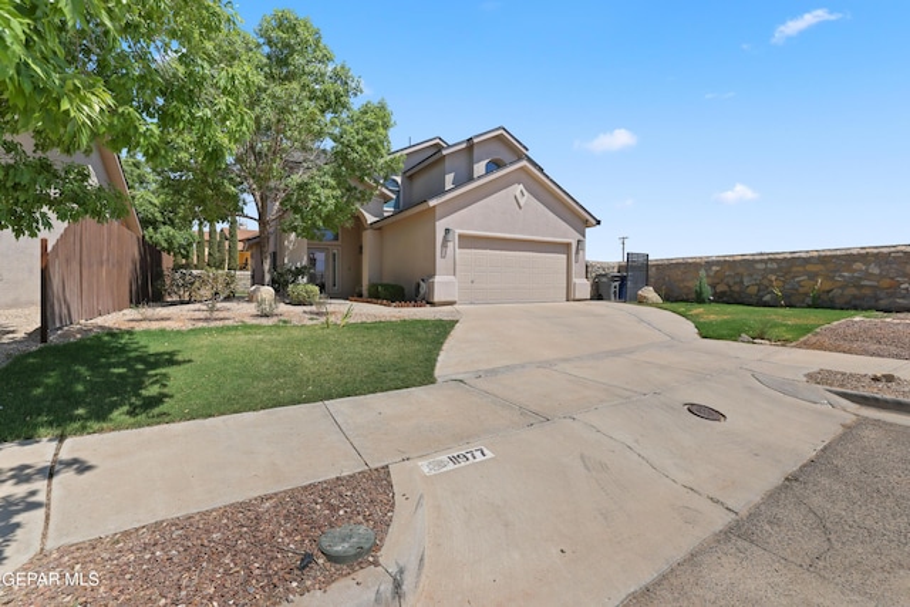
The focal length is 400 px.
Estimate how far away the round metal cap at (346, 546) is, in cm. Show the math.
Opposite edges: (318, 549), (375, 534)
Actual span: about 36.5 cm
Span in pixels = sqrt((375 - 318)^2 + (549 - 534)^2) = 59 px
Distance = focal length * actual span / span in pixels = 400 * 36.5 / 59 = 247.5 cm
